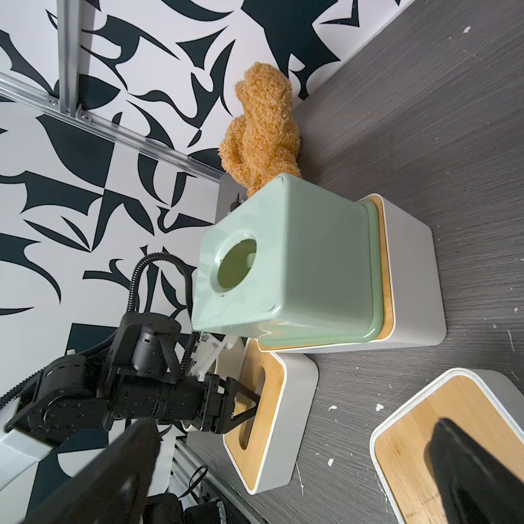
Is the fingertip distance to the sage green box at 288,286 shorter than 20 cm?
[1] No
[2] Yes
[2]
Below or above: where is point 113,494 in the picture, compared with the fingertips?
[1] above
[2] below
[2]
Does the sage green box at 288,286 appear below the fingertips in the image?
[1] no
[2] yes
[1]
